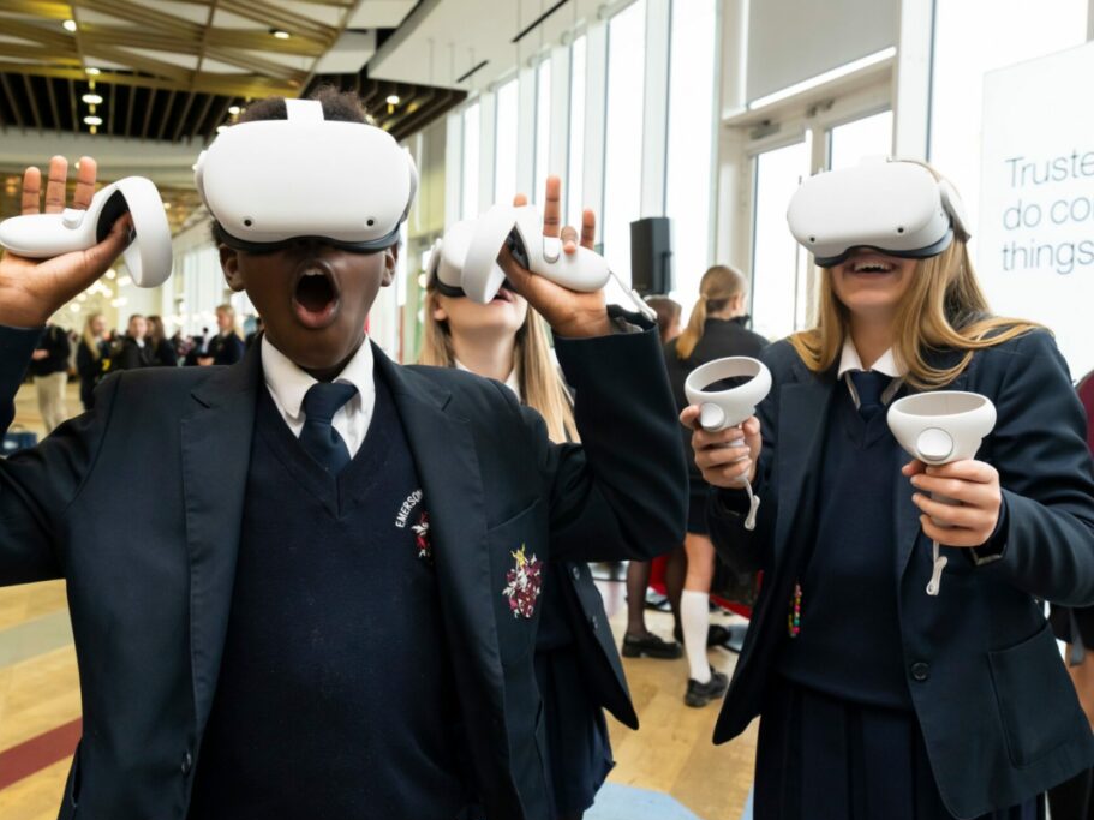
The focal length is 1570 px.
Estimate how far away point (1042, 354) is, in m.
1.627
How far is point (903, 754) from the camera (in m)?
1.652
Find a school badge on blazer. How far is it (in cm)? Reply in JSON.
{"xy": [524, 585], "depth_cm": 143.4}
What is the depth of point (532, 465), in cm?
150.3
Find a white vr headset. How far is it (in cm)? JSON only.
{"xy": [308, 181], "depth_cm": 128.5}
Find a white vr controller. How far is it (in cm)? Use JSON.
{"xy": [84, 231], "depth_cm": 134.0}
